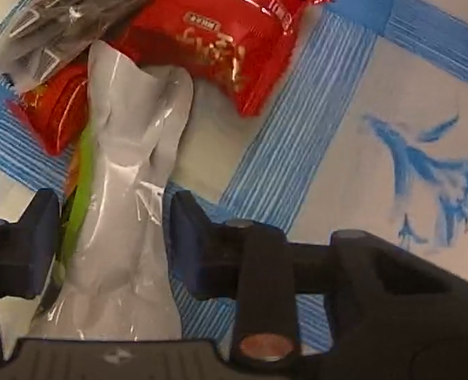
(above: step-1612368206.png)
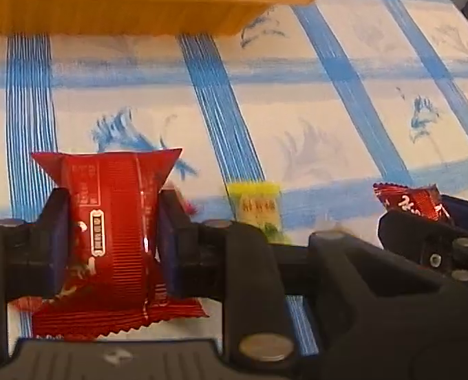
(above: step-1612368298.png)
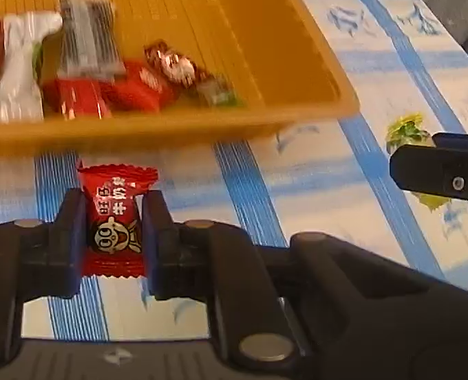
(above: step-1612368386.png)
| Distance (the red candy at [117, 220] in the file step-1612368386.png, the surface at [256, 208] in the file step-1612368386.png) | 20 cm |
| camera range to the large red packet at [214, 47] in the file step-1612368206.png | 16 cm |
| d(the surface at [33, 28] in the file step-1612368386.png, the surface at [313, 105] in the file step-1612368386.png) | 19 cm |
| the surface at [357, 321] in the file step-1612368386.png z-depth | 7 cm |
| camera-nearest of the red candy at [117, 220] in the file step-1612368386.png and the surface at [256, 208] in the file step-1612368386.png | the red candy at [117, 220] in the file step-1612368386.png |
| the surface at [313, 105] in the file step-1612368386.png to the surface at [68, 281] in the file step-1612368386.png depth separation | 22 cm |
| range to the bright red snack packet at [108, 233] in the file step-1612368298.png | 14 cm |
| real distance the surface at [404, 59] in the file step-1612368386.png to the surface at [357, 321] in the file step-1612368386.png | 46 cm |
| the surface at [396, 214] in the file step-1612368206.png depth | 18 cm |
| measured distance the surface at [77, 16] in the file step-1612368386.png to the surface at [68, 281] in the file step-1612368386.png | 29 cm |
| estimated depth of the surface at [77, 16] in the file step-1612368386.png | 34 cm |
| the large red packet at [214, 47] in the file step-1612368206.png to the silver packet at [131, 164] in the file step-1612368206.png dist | 4 cm |
